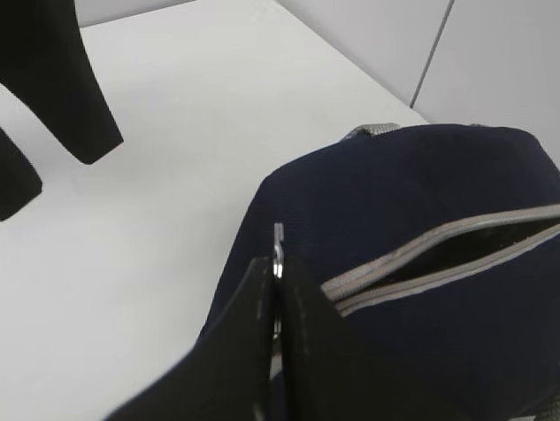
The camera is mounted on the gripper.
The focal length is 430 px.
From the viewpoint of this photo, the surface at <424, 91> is 24 inches away.
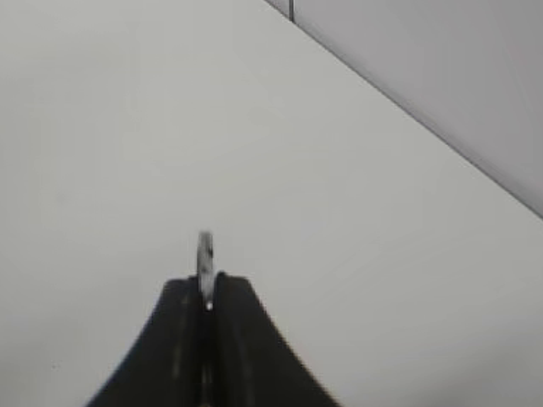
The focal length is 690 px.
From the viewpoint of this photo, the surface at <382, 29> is 16 inches away.
